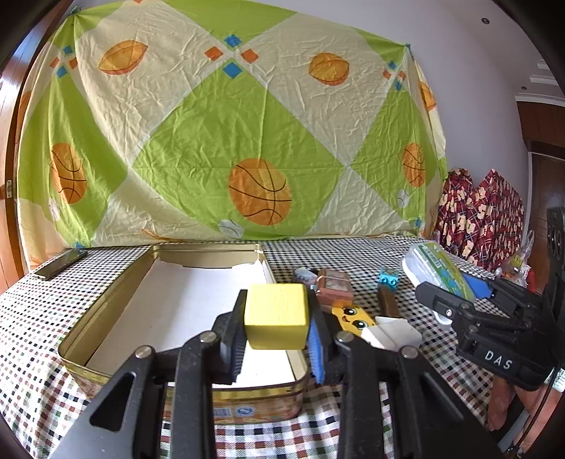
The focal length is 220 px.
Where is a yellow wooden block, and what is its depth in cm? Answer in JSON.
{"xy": [276, 315], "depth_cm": 9.2}
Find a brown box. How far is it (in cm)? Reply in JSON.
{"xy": [334, 288], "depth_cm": 23.1}
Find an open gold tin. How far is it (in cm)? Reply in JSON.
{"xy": [106, 318], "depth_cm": 17.0}
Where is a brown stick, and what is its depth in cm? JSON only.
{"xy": [387, 300], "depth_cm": 25.0}
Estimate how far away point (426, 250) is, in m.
0.152
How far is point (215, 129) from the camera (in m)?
0.419
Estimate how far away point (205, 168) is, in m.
0.442
